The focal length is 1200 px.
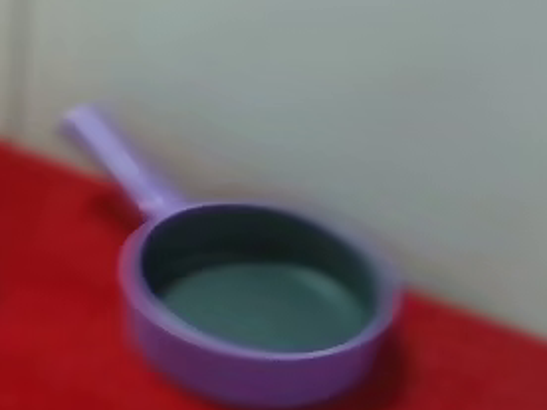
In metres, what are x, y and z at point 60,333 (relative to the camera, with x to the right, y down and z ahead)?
(-0.113, 0.068, 0.632)

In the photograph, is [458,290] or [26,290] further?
[458,290]

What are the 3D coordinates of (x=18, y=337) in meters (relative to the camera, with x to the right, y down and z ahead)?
(-0.133, 0.069, 0.622)

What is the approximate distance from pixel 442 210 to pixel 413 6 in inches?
4.80

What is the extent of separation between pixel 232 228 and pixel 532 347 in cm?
18.1

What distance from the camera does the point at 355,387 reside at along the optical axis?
64.0 cm

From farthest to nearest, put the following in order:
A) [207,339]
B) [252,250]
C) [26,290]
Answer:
1. [252,250]
2. [26,290]
3. [207,339]

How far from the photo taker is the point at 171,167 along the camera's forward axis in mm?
762

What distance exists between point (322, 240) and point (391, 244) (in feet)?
0.153

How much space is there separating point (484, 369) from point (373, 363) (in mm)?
62

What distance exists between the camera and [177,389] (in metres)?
0.611

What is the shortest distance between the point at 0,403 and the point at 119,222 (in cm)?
17.8

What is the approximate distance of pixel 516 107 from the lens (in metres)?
0.662

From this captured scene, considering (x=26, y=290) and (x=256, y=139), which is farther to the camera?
(x=256, y=139)

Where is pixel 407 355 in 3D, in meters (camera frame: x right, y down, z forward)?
(0.073, 0.083, 0.672)

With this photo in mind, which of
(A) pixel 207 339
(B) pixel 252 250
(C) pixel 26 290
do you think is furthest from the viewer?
(B) pixel 252 250

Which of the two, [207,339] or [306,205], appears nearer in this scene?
[207,339]

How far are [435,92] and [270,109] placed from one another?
0.323 feet

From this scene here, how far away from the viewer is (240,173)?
2.446 feet

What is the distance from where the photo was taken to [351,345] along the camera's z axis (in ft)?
2.018

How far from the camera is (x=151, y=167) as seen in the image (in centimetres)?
76.9

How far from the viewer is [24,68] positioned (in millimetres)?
767

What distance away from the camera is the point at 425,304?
716mm
